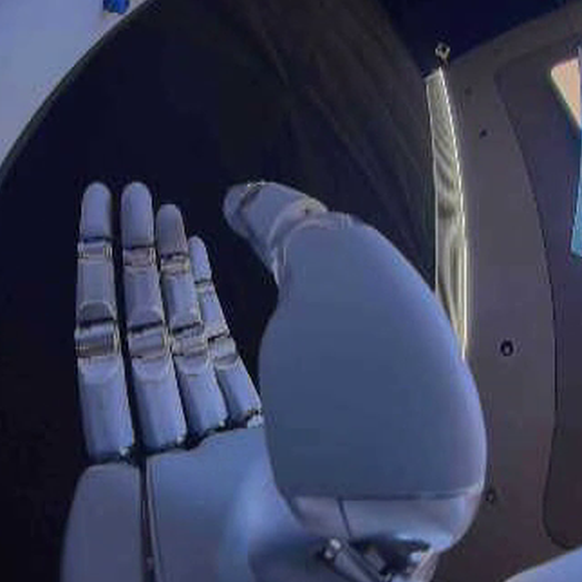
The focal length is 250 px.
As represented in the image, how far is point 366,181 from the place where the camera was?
40.76 inches

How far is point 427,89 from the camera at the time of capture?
2066mm

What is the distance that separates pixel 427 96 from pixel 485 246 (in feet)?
4.843

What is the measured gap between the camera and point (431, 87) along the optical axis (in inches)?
79.99

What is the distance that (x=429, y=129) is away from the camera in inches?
76.27

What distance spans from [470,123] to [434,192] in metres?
0.666

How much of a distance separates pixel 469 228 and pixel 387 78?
3.553 ft

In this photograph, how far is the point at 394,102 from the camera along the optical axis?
137.2 centimetres

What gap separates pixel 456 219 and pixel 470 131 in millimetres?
719

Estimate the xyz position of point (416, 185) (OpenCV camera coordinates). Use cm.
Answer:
(88.6, -58.1, 153.5)

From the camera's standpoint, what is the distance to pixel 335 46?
91.4cm

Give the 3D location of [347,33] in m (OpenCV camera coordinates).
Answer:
(0.329, -1.094, 1.012)

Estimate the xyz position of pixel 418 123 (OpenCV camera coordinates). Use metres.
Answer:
(1.080, -1.096, 1.711)

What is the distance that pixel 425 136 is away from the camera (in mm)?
1820

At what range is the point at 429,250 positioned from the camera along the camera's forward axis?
1668 mm

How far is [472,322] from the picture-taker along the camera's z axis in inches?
57.81

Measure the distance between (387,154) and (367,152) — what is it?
0.254 meters
